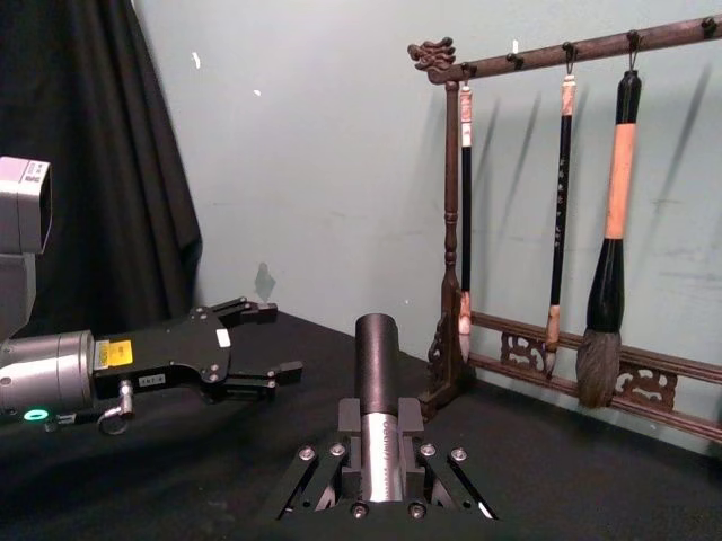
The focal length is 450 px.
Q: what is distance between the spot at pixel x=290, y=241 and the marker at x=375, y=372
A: Approximately 0.586 m.
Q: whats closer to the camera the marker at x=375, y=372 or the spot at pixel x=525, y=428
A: The marker at x=375, y=372.
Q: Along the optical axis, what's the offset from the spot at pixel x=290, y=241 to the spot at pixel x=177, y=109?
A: Approximately 0.162 m.
